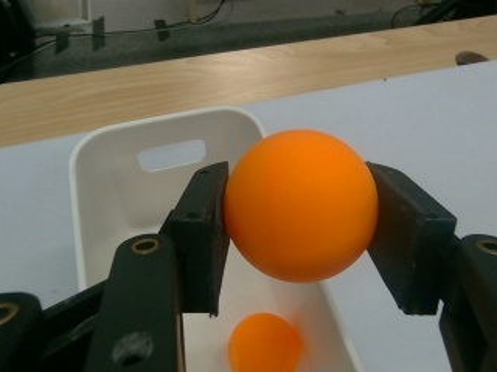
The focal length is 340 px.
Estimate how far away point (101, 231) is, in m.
0.183
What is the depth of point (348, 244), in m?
0.084
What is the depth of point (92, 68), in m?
1.393
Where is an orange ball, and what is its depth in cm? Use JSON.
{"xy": [300, 192], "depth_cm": 8.1}
